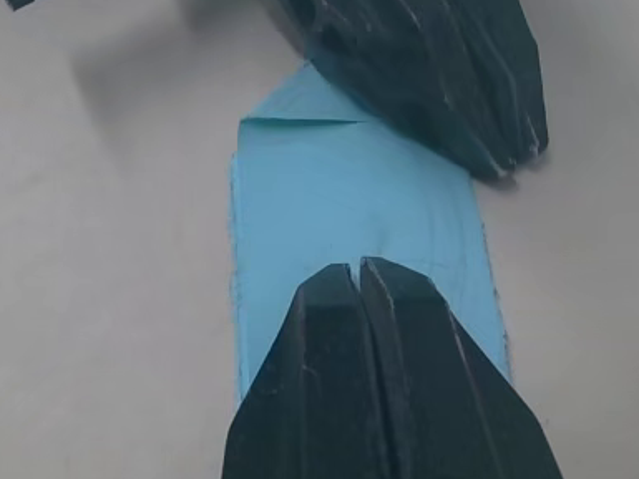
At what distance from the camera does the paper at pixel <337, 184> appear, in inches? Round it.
Around 5in.

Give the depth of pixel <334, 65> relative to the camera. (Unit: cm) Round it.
I'd say 12cm.

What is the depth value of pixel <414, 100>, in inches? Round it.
Somewhere near 4in.

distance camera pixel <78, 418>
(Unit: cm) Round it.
11cm, roughly.

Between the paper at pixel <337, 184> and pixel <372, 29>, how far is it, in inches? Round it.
Around 1in, point to point.

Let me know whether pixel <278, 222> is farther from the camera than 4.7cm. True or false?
true

